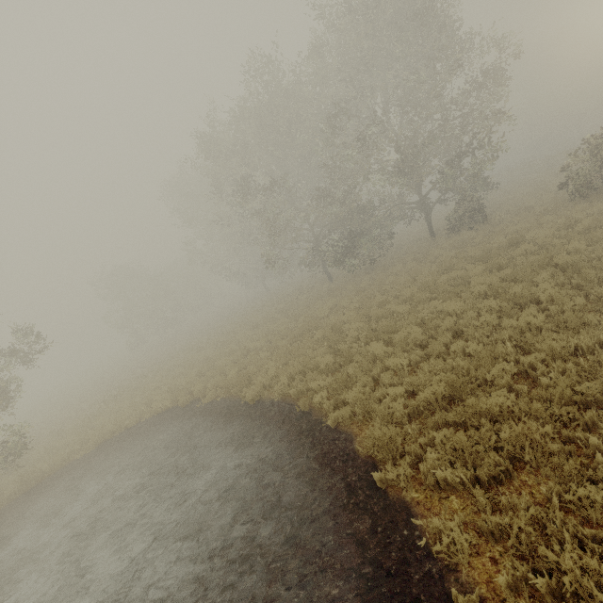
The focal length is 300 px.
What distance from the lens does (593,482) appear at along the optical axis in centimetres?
374

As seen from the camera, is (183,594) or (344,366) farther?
(344,366)

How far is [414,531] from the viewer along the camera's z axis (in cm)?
430

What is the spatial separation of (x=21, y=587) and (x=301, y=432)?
7.53m

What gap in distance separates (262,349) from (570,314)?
12414 mm

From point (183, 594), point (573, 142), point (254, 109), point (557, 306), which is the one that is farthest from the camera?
point (573, 142)

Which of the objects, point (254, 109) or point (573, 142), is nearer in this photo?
point (254, 109)

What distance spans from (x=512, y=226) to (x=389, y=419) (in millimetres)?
14130

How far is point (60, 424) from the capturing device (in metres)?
20.5

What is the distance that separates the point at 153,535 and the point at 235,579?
306cm

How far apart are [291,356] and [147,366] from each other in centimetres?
2002

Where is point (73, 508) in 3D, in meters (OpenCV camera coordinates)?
(-7.29, 6.62, 9.66)

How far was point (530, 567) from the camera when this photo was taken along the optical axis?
3248mm

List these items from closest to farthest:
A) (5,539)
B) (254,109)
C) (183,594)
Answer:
(183,594) → (5,539) → (254,109)

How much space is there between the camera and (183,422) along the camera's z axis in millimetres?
12250

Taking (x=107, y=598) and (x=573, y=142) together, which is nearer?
(x=107, y=598)

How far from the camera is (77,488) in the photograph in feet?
35.8

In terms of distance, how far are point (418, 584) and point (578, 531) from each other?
6.26 feet

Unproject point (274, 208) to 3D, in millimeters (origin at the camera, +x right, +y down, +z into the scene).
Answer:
(-1844, -6373, 20703)

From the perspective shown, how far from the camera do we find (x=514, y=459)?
180 inches

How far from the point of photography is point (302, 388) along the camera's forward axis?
9.53 meters

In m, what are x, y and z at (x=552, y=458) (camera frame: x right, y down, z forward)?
(3.39, 2.12, 4.07)

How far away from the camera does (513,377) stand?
6.27 m
